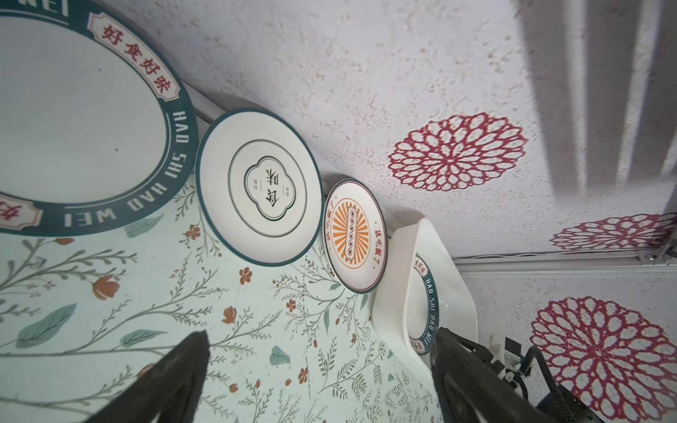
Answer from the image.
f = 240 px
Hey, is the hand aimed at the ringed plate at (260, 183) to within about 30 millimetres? no
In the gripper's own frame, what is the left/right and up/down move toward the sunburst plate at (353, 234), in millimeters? 65 right and 130 down
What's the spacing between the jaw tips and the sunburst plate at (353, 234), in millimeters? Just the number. 319
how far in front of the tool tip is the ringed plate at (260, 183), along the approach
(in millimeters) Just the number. 214
